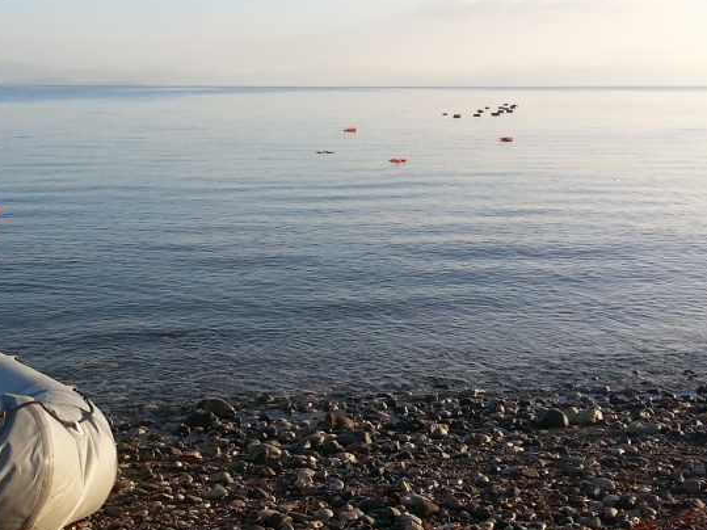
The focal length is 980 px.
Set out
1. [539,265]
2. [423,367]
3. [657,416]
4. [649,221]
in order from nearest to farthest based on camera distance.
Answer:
1. [657,416]
2. [423,367]
3. [539,265]
4. [649,221]

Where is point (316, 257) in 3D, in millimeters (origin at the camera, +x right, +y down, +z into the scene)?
(-784, -147, 20612)

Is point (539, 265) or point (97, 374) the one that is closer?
point (97, 374)

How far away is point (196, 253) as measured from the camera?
20456 millimetres

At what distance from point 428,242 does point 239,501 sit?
15.4 metres

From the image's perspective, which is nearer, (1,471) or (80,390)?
(1,471)

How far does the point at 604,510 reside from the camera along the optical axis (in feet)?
26.4

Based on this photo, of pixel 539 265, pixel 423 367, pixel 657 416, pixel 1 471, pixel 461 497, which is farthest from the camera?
pixel 539 265

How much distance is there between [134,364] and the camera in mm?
12962

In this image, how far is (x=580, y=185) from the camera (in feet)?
117

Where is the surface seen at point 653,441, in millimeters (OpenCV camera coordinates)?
(3024, 1797, 10358)

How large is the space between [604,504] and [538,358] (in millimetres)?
5761

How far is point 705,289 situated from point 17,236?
1439 cm

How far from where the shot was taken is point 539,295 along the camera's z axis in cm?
1776

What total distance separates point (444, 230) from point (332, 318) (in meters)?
9.75

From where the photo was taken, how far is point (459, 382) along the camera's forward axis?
1274 centimetres

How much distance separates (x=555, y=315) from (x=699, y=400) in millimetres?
4459

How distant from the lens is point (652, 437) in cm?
1050

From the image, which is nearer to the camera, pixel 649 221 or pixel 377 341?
pixel 377 341

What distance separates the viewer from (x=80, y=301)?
16234mm

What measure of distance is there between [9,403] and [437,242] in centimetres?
1716

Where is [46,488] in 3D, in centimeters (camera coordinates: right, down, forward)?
(-202, 147, 627)

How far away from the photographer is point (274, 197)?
98.5 feet
